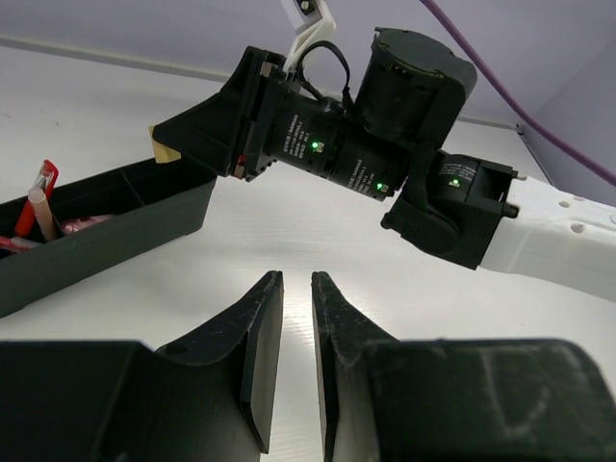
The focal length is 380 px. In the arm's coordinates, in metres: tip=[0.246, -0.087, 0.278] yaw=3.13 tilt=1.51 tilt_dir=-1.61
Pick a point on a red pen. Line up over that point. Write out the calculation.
Red pen: pixel (48, 175)
Going straight down, the gripper lands at: (212, 409)
Offset right in the picture ≈ -0.168 m
Offset up in the picture ≈ 0.145 m
Picture right, in the arm's axes = (cos(yaw), sin(yaw)) = (cos(3.13), sin(3.13)) = (-1.000, 0.012)
Picture up, in the arm's axes = (-sin(yaw), cos(yaw)) = (-0.012, -1.000)
Move = offset right × picture right + offset up × picture up = -0.168 × (-1.000, 0.012) + 0.145 × (-0.012, -1.000) = (0.166, -0.147) m
Goal = tip + move = (0.246, -0.087) + (0.166, -0.147) = (0.412, -0.234) m
Distance to move = √(0.166² + (-0.147)²) = 0.222 m
Lined up before the move (within 0.02 m)? 0.222 ≥ 0.02, so no
